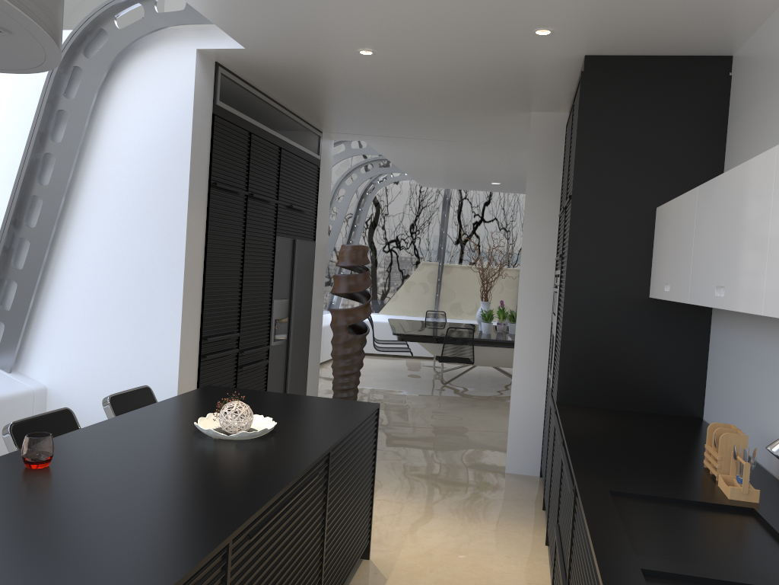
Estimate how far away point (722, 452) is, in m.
2.632
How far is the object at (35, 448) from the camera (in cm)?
224.1
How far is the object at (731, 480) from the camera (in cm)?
244.6
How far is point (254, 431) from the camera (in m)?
2.808
